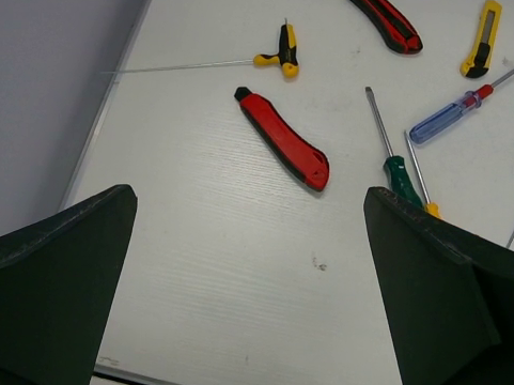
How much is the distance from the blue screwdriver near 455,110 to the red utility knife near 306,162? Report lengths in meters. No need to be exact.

0.19

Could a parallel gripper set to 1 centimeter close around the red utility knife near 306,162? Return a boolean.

False

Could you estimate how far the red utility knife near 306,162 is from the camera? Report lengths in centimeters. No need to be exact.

46

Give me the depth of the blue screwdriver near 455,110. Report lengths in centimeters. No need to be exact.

49

